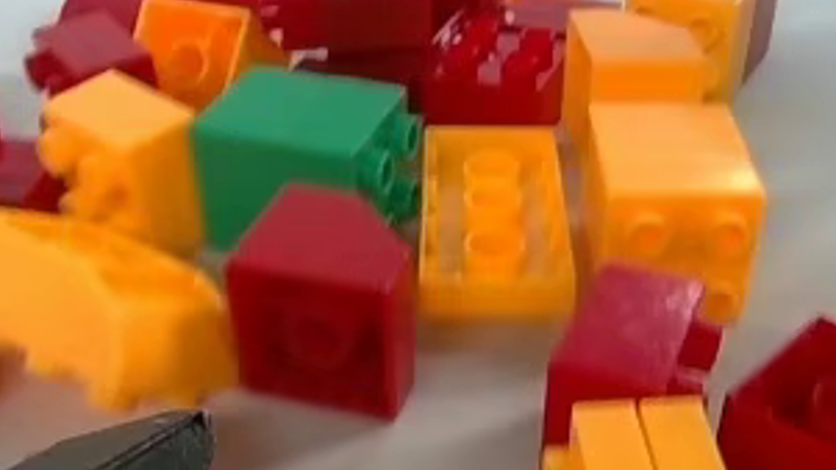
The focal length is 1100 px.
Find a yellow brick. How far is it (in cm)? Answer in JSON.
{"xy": [495, 246], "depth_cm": 23.3}
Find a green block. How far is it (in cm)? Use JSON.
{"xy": [279, 126], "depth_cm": 22.7}
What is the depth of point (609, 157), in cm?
22.6
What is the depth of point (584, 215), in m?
0.25
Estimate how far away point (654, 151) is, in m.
0.23
